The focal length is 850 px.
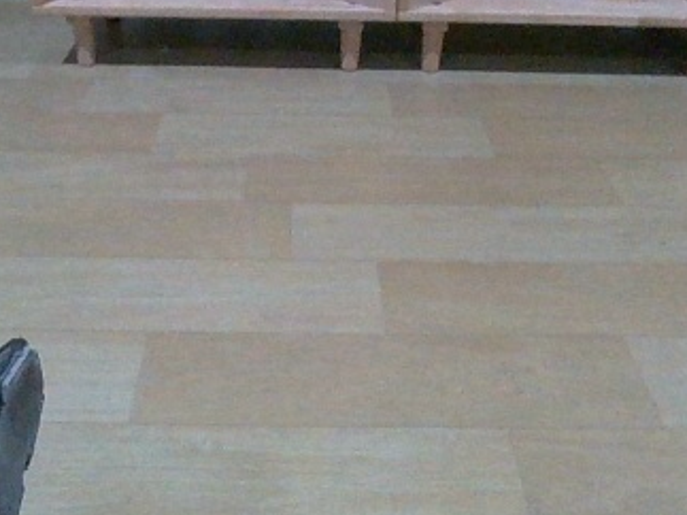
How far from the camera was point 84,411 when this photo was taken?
2.542 ft

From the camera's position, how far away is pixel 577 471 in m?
0.756

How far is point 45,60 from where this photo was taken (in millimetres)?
1400

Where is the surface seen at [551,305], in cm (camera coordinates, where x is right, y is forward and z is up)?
(22.4, 93.4, -5.1)

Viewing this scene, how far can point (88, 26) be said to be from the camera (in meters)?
1.399

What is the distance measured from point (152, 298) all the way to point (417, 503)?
36.1cm

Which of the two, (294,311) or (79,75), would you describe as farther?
(79,75)

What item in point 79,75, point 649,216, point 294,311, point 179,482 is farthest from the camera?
point 79,75

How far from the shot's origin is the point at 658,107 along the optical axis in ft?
4.453

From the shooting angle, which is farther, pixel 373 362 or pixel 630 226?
pixel 630 226

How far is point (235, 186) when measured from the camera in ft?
3.606

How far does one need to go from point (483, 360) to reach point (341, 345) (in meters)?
0.142

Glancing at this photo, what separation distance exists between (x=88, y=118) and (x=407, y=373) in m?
0.671

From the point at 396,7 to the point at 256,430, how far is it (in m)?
0.867

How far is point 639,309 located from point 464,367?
224 millimetres

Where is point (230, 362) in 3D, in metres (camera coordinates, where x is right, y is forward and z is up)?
(-0.111, 0.836, -0.102)

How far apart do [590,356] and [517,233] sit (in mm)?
219

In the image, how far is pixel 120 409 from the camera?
0.779 meters

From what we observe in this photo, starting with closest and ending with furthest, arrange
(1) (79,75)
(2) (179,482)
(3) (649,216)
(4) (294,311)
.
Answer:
(2) (179,482) < (4) (294,311) < (3) (649,216) < (1) (79,75)

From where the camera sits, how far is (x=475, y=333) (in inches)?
35.10

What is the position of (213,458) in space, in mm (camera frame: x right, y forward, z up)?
(-113, 744, -174)

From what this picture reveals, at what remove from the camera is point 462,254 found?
1002mm

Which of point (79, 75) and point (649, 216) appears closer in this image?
point (649, 216)
